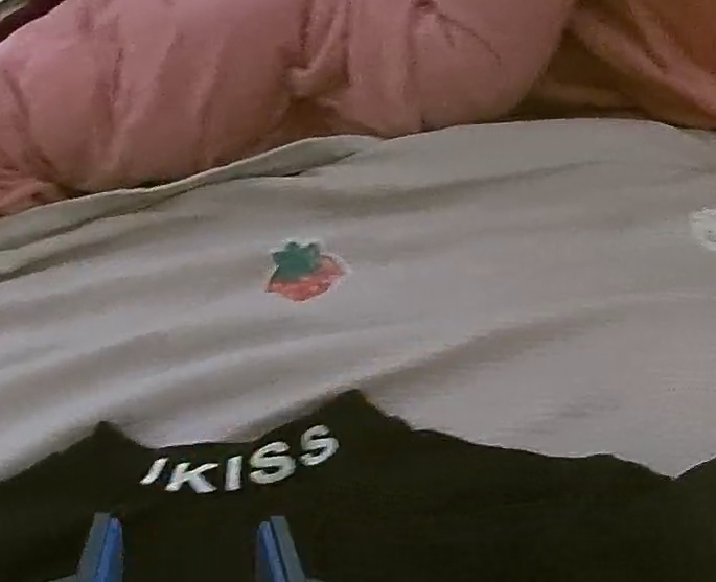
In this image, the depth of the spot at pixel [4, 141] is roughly 46.3 centimetres.
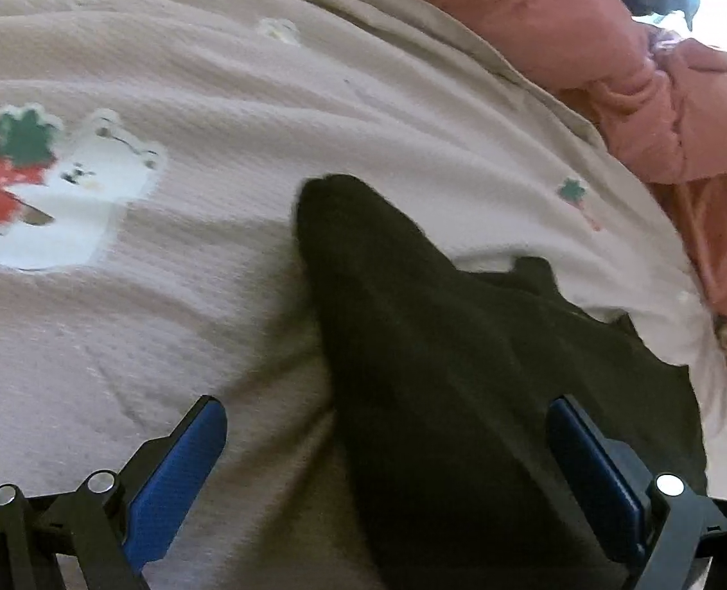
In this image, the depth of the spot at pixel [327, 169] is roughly 18.8 centimetres.
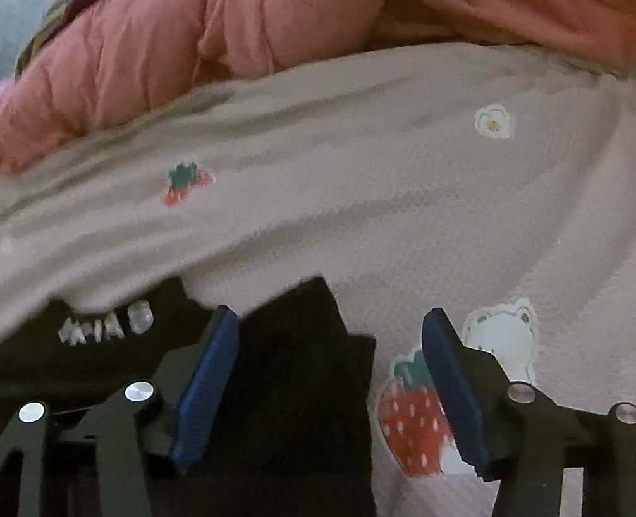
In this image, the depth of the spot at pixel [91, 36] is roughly 38.5 centimetres.
